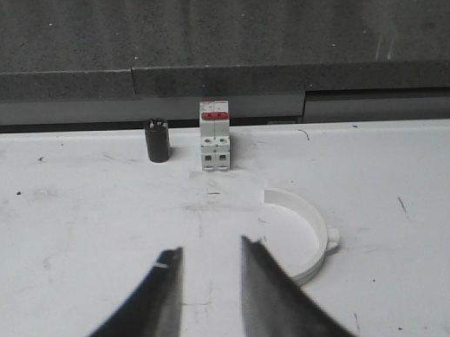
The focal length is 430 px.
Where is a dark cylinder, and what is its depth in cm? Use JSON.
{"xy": [155, 128], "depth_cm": 51.3}
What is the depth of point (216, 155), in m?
0.508
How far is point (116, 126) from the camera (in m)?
0.608
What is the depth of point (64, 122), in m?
0.602
